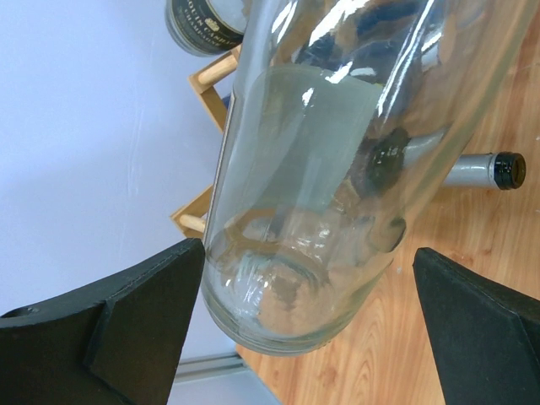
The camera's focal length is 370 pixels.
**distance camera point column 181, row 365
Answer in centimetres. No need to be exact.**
71 centimeters

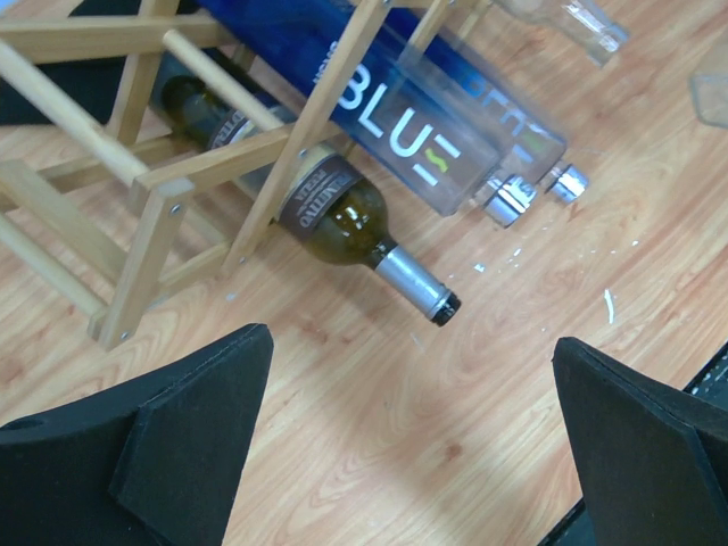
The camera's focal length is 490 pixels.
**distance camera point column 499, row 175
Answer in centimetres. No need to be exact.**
32 centimeters

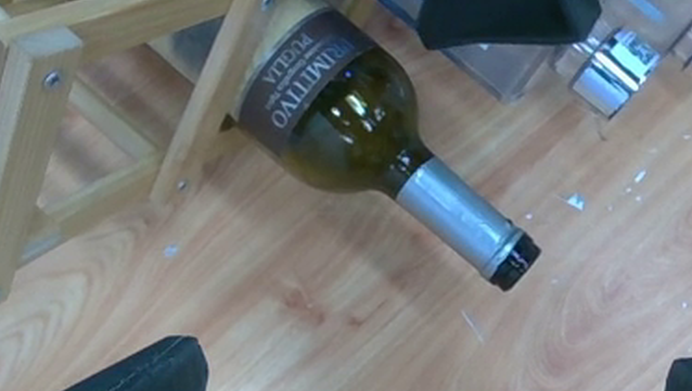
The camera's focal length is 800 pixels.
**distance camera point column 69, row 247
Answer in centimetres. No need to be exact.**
47 centimeters

